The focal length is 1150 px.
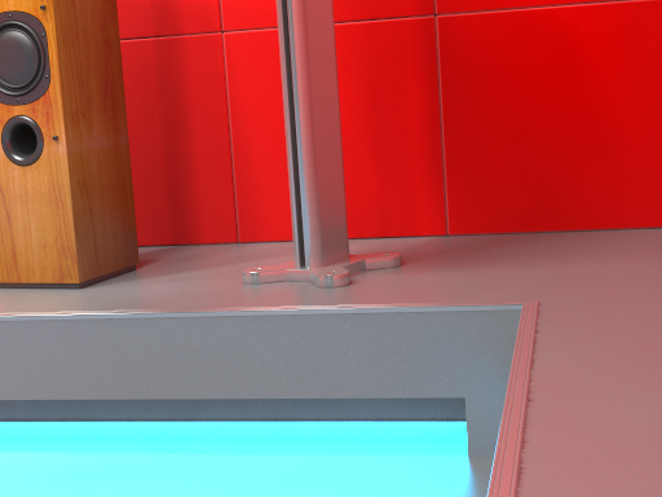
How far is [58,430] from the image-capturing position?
2.18 m

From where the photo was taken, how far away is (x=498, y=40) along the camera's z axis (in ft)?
8.34

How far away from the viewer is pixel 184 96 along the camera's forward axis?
271cm

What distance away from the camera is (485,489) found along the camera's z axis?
1.74 meters

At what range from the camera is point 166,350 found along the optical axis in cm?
196

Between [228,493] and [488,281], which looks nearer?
[228,493]

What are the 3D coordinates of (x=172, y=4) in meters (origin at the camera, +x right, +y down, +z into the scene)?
(-0.37, -0.57, 2.68)

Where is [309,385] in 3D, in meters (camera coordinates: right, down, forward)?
(-0.04, 0.23, 1.92)

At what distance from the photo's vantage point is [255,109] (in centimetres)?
268

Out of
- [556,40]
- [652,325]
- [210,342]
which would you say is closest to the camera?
[652,325]

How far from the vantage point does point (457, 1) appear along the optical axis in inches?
100

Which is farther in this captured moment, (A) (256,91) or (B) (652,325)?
(A) (256,91)

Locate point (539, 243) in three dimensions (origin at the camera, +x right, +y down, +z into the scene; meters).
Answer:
(0.44, -0.01, 2.44)

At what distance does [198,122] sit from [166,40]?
207mm

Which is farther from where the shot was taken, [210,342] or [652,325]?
[210,342]

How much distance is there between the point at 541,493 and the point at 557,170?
161 cm

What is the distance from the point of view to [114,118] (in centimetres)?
236

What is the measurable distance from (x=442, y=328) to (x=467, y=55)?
90 cm

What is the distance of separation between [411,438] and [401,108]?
89cm

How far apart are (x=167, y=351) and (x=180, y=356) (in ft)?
0.08

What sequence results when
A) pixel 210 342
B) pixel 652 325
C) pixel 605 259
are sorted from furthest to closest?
pixel 605 259 > pixel 210 342 > pixel 652 325

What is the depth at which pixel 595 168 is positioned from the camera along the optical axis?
2545 millimetres

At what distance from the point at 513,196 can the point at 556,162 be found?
0.12 metres
